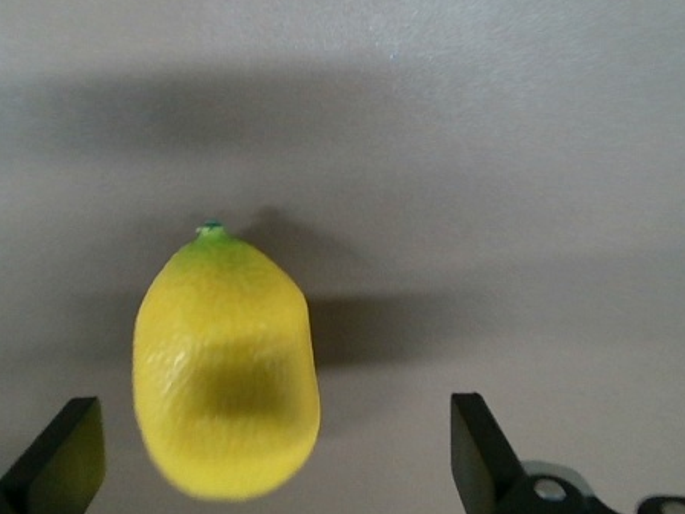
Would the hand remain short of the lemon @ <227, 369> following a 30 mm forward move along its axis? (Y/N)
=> N
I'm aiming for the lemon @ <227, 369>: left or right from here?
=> left
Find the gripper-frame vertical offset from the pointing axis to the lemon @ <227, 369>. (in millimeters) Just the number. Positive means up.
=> 3
